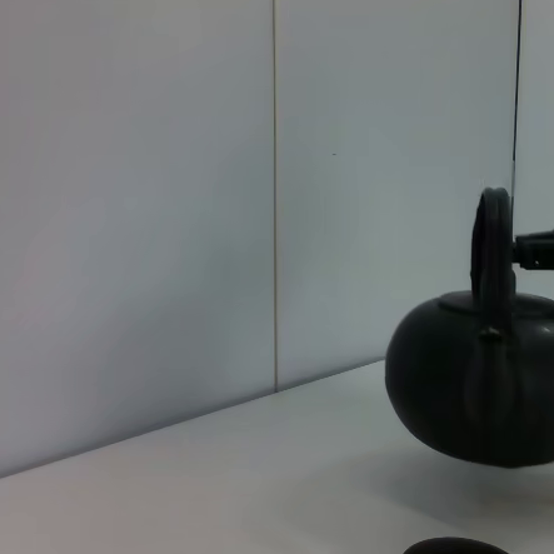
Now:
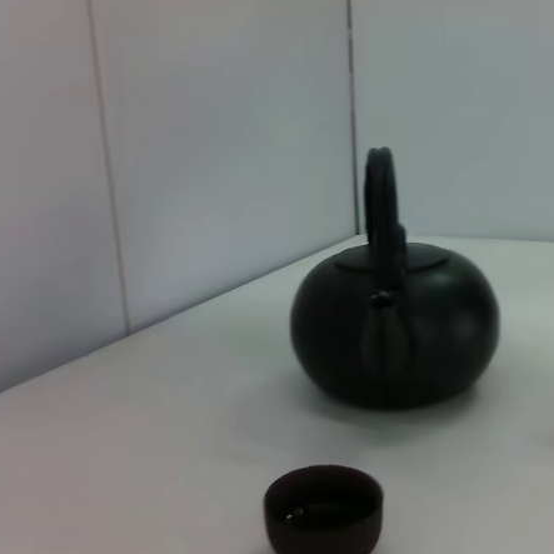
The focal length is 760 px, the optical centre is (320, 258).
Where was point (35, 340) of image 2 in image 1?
[192, 386]
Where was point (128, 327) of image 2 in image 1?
[276, 384]
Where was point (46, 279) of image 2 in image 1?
[209, 329]
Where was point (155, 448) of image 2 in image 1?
[293, 502]
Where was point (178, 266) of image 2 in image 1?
[328, 332]
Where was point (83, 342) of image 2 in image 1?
[234, 393]
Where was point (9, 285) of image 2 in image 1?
[177, 331]
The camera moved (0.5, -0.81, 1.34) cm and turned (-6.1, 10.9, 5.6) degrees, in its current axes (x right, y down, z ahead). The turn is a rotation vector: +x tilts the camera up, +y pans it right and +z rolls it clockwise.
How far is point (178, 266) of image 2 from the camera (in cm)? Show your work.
Same point in image 1: (328, 332)
Lens distortion: small
Without the rotation = (328, 332) rotated by (6.1, -10.9, -5.6) degrees = (186, 257)
Parallax in y = 257 − 266 = -9 px, too small to triangulate
Estimated depth ≈ 70.8 cm
